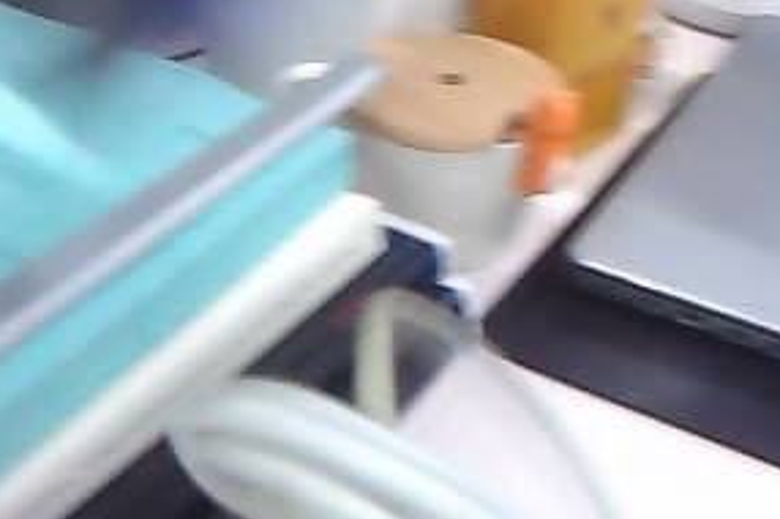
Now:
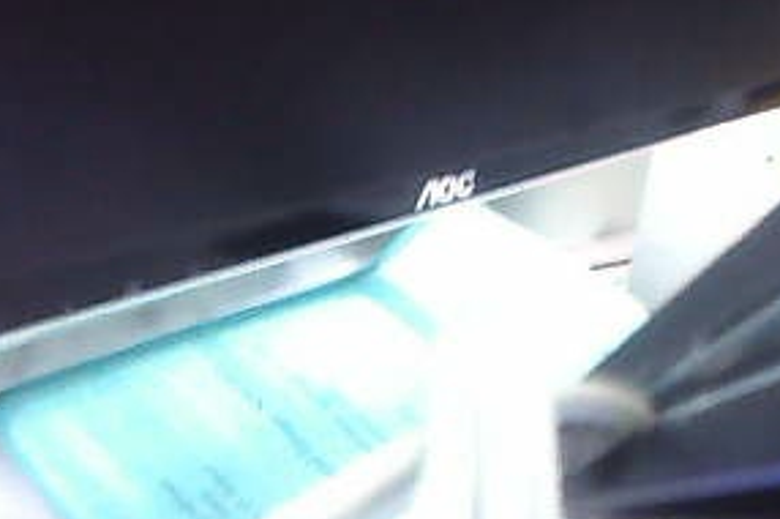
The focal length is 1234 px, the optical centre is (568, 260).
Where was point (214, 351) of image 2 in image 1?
out of view
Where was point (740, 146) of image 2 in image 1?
out of view
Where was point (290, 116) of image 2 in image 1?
out of view
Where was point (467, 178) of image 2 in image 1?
out of view
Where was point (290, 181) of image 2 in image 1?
out of view
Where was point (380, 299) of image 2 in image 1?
out of view
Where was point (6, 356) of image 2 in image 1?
out of view
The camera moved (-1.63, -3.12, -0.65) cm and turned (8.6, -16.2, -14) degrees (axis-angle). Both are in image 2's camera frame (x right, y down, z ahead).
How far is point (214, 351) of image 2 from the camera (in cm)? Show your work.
In image 1: out of view, so can't triangulate
Depth by eye ≈ 44.4 cm
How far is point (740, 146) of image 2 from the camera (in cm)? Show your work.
In image 1: out of view, so can't triangulate
Depth by eye ≈ 62.6 cm
